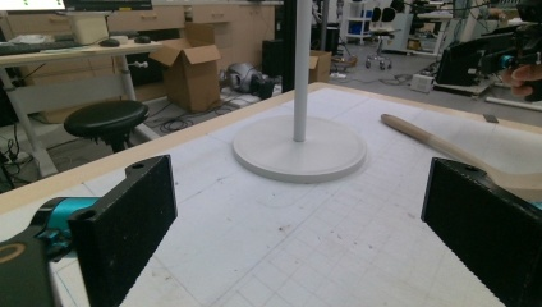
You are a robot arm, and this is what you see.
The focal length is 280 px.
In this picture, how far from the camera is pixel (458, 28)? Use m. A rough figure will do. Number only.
3.36
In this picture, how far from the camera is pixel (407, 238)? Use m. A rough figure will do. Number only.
0.28
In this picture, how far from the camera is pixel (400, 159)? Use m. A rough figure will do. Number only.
0.42
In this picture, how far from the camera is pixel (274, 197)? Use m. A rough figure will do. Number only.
0.34
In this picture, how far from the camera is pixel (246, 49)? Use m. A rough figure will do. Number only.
3.11
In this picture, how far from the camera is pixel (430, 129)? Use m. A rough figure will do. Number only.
0.51
